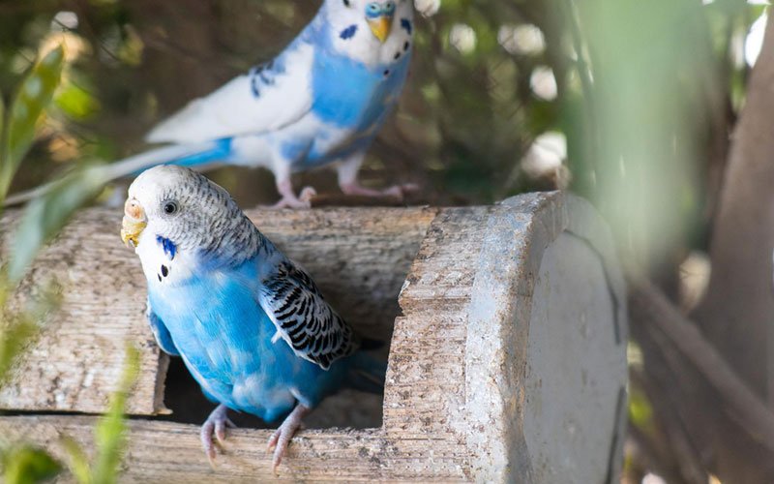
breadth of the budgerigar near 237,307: 5.5 cm
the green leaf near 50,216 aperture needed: 1.3 cm
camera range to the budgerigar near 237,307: 45.0 cm
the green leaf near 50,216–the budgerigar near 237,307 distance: 7.6 cm
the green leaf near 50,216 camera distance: 40.9 cm
